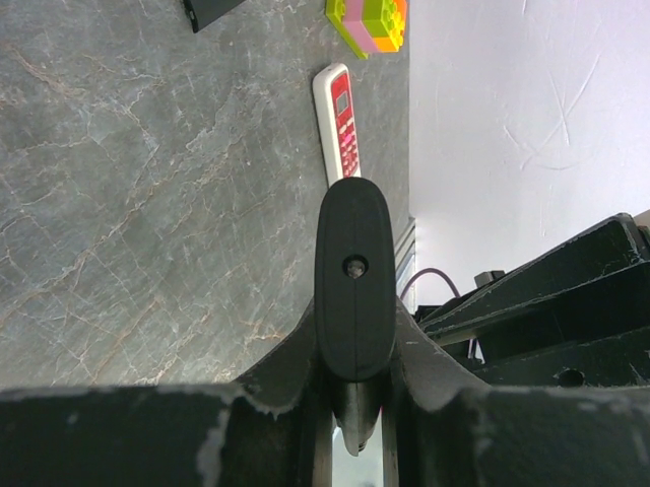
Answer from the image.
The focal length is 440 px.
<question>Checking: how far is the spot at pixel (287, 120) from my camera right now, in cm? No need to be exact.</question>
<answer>35 cm</answer>
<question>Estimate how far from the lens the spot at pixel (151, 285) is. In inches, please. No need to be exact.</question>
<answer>9 in</answer>
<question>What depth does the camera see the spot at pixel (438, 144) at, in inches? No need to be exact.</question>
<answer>29 in</answer>
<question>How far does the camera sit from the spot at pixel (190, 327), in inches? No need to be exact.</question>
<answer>11 in</answer>
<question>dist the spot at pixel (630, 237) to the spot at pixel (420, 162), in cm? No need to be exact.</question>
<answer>62 cm</answer>
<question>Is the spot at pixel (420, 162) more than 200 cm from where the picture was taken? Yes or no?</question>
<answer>No</answer>
